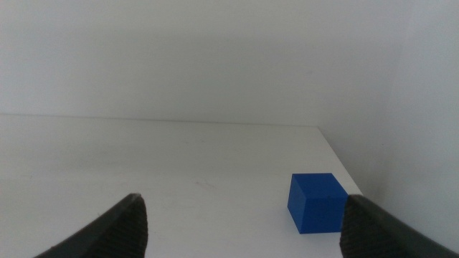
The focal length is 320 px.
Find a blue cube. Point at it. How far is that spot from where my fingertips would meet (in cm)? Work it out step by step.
Where the fingertips would meet: at (247, 214), depth ≈ 11.9 cm
Blue cube: at (318, 196), depth ≈ 35.6 cm
Ahead = object depth - fingertip depth = 35.6 - 11.9 = 23.7 cm
Right of the fingertips ≈ 9.0 cm
Down from the fingertips ≈ 4.3 cm
Total distance = √(ahead² + right² + down²) = √(23.7² + 9.0² + 4.3²) = 25.7 cm
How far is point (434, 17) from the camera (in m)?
0.527
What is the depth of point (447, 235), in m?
0.472
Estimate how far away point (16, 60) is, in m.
0.617
